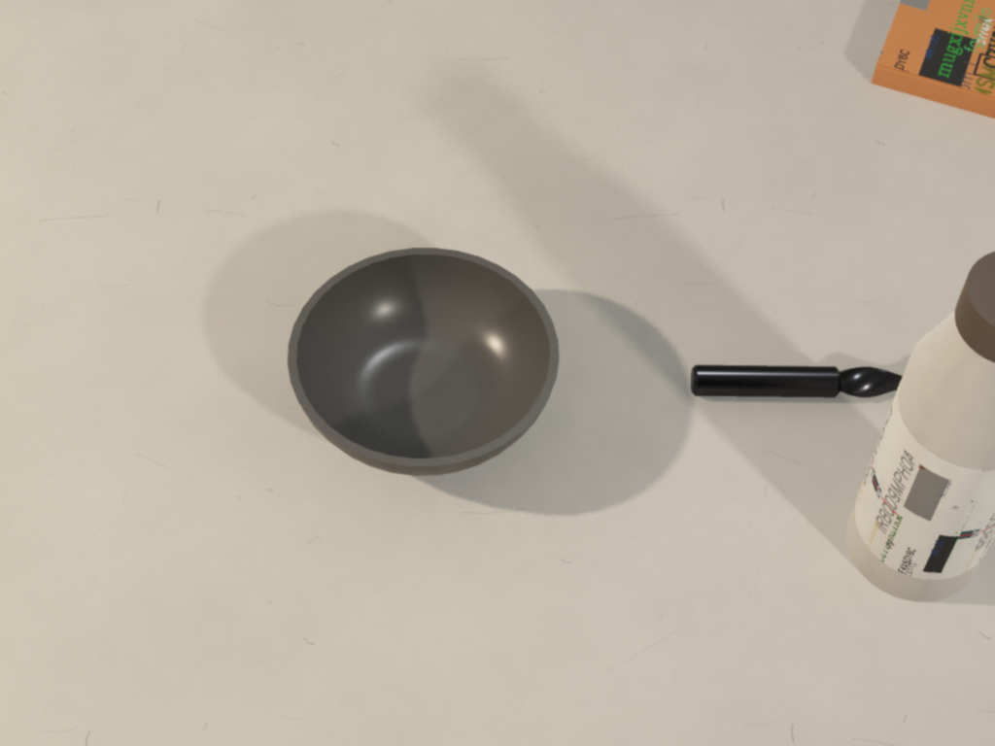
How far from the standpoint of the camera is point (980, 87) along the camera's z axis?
0.646 meters

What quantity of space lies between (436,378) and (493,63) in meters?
0.160

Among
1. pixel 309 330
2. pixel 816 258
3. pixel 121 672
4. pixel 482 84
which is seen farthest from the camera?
pixel 482 84

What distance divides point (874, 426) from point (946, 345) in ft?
0.394

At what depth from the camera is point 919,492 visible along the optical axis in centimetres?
48.0

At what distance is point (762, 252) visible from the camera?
1.996 feet

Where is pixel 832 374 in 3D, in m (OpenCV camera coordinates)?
(0.115, 0.001, 0.563)

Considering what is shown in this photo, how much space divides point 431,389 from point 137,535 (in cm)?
11.0

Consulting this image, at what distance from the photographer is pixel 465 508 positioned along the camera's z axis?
542mm

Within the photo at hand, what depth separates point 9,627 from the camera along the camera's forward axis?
51.4 cm

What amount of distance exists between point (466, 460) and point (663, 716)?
9.9 cm

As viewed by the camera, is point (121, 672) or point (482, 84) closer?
point (121, 672)

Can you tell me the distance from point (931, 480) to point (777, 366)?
0.103 m

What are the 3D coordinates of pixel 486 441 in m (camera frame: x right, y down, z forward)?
(-0.004, 0.023, 0.548)

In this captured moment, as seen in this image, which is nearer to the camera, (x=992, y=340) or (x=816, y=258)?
(x=992, y=340)

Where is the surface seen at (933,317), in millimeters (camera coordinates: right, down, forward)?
(157, -20, 592)

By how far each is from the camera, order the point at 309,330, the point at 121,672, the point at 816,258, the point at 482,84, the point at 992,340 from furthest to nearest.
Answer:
1. the point at 482,84
2. the point at 816,258
3. the point at 309,330
4. the point at 121,672
5. the point at 992,340

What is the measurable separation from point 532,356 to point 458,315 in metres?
0.035

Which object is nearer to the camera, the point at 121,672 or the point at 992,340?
the point at 992,340

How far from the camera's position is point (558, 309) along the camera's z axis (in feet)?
1.940

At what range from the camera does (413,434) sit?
1.817ft

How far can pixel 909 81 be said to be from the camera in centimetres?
65.2

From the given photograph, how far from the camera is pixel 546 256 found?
1.986 ft
